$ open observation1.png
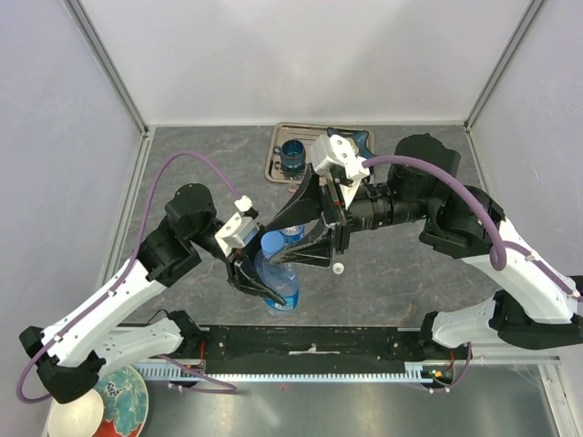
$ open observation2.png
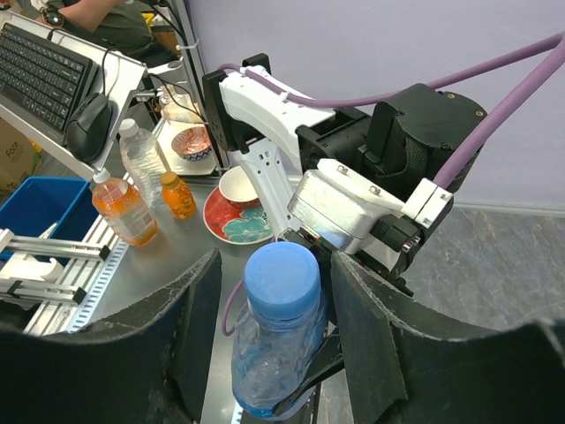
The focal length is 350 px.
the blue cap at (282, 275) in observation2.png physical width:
3.0 cm
